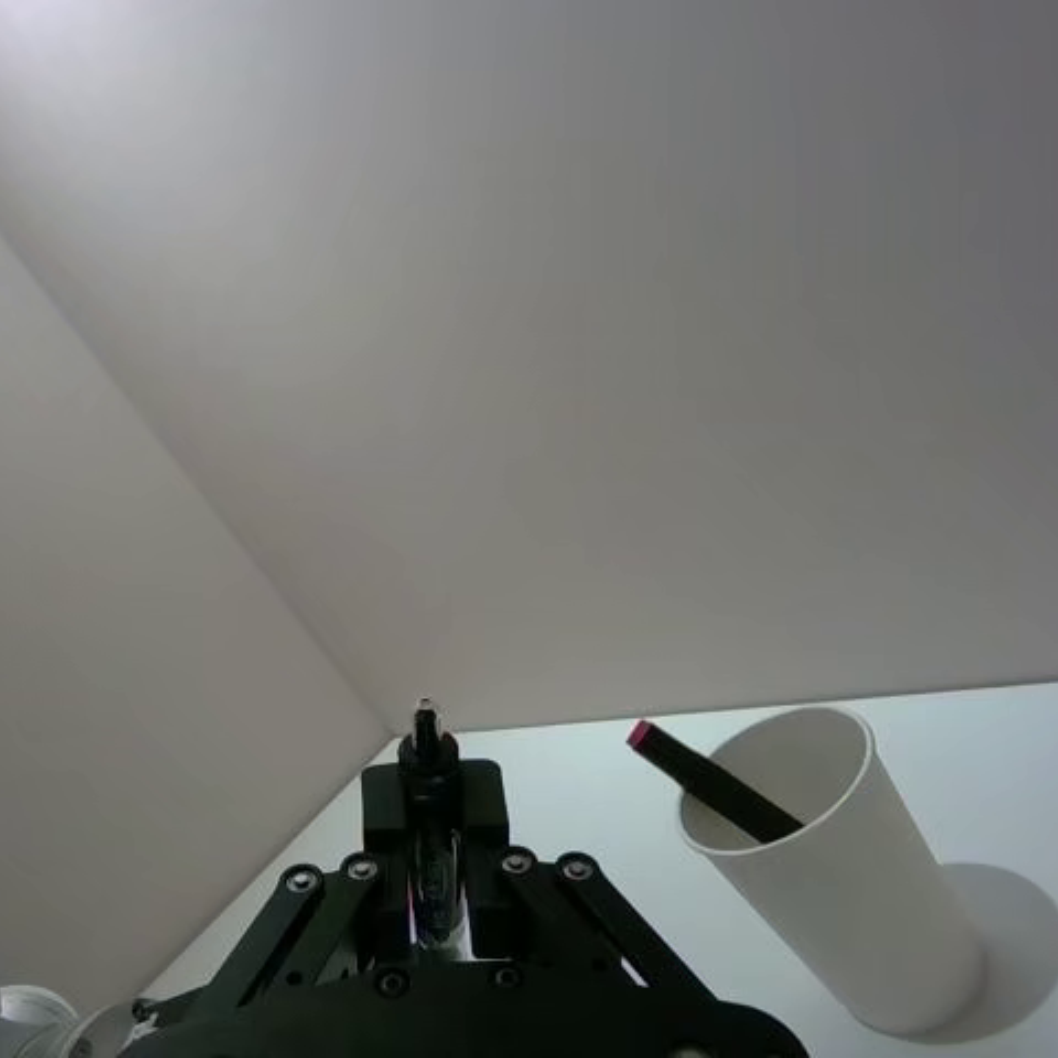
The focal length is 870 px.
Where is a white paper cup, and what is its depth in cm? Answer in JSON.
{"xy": [851, 891], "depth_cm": 32.5}
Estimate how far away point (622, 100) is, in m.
0.44
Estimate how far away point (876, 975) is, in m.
0.34
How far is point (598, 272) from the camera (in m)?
0.51
